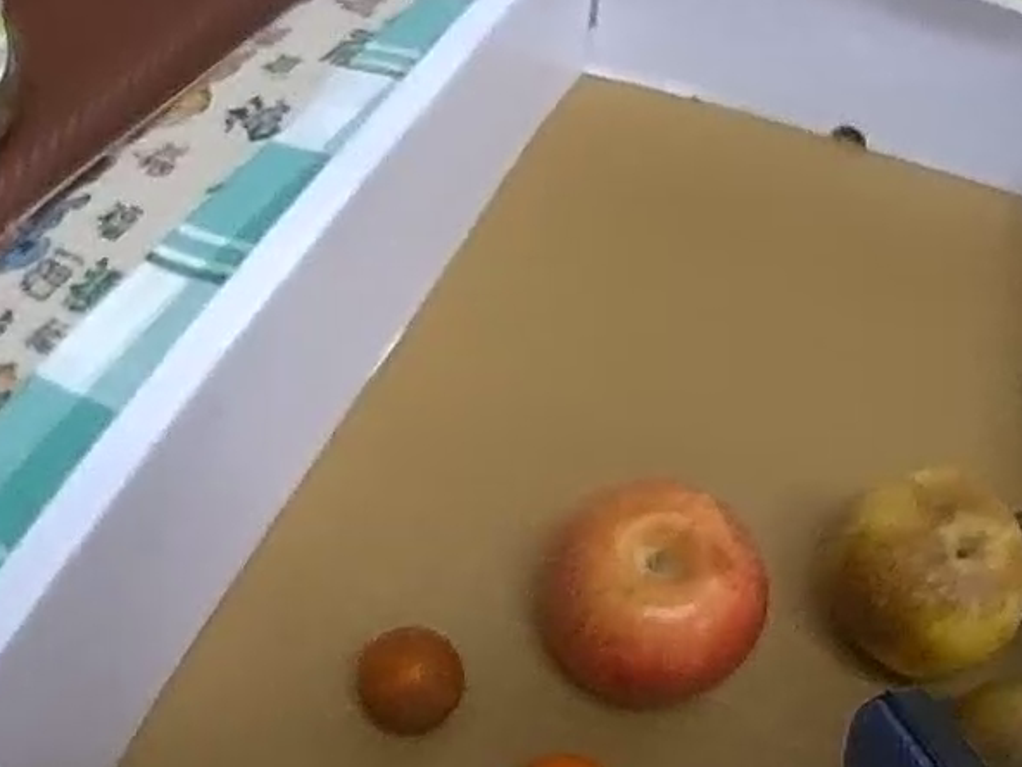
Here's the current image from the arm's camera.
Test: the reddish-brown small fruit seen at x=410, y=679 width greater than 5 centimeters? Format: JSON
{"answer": false}
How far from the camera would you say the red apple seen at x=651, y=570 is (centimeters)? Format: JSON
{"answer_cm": 29.1}
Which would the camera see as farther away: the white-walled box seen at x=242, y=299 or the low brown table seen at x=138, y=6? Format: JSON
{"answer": "low brown table"}
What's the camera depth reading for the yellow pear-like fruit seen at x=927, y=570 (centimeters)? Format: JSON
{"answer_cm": 28.4}
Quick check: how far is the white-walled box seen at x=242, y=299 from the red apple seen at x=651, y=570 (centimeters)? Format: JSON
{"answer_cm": 14.0}
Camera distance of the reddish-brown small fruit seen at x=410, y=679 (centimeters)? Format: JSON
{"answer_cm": 30.0}
